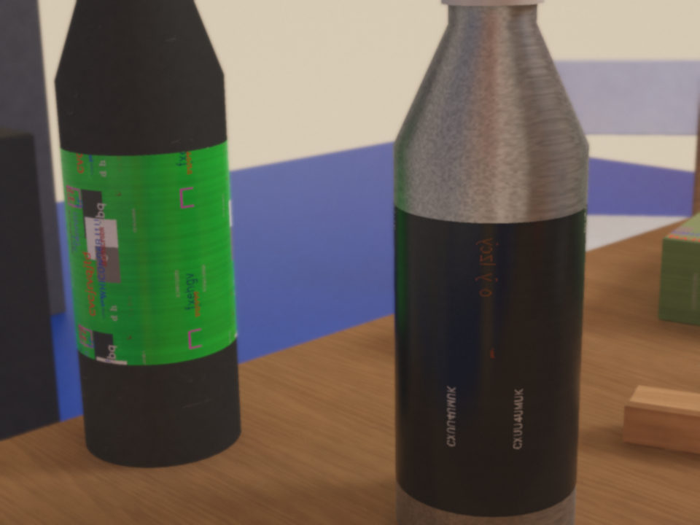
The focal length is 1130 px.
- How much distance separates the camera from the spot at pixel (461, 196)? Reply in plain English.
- I'd estimate 1.0 feet.
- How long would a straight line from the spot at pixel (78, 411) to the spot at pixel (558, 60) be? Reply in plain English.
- Somewhere around 4.9 feet.
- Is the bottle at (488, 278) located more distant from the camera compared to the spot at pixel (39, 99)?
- no
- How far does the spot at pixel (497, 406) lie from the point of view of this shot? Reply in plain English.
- Roughly 1.1 feet.
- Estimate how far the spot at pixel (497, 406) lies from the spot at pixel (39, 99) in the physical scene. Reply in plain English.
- Somewhere around 10.9 feet.
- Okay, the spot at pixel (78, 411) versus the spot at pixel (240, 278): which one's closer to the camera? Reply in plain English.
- The spot at pixel (78, 411) sits closer.
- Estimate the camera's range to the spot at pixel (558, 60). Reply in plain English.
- Estimated at 9.0 feet.
